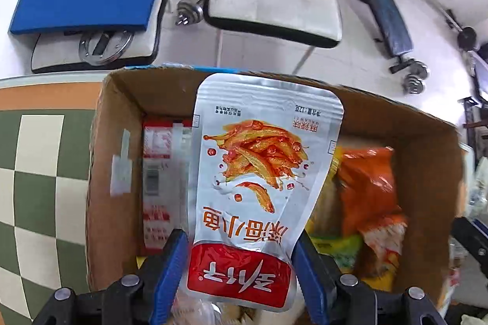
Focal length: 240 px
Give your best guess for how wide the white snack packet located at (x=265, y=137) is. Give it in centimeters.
The estimated width of the white snack packet located at (x=265, y=137) is 5.4 centimeters.

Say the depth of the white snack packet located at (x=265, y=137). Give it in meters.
The z-distance from the camera to the white snack packet located at (x=265, y=137) is 0.091 meters.

